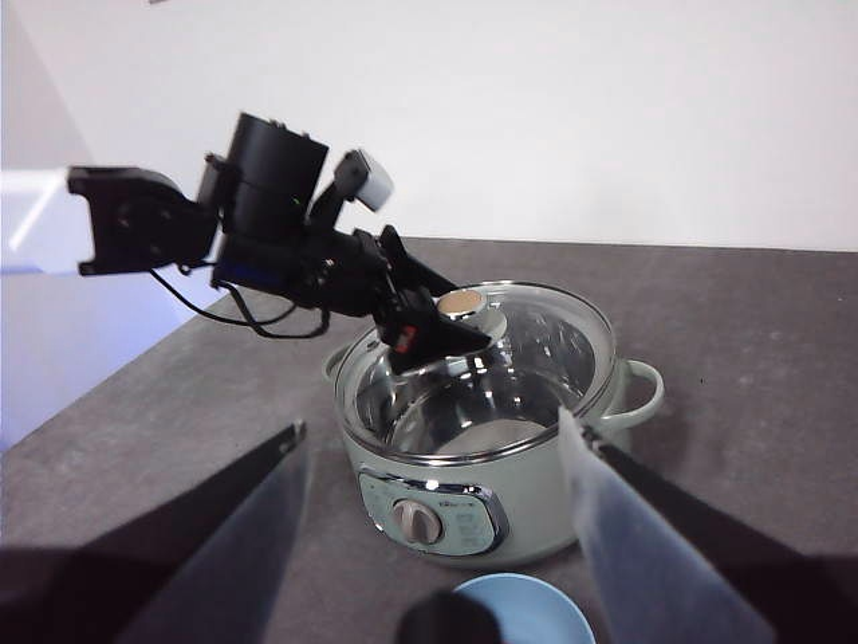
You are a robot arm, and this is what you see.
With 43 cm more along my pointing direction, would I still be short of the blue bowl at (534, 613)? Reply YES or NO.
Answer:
NO
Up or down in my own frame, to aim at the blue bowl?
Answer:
Down from the camera's view.
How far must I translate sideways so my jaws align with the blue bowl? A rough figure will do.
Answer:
It's 7 cm right.
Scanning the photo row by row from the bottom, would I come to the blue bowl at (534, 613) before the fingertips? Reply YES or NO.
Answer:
YES.
